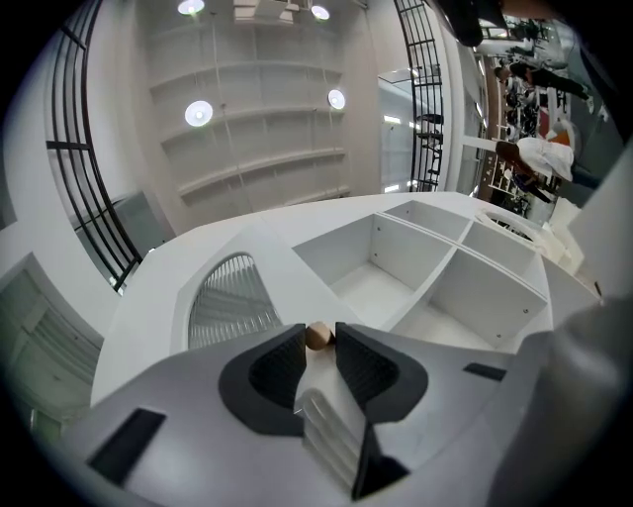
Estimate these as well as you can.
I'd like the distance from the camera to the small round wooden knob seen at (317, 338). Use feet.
0.4 ft
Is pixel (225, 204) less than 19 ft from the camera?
yes
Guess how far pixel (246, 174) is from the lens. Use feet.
10.8 ft
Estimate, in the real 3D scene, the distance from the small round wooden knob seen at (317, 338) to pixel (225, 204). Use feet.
13.7 ft
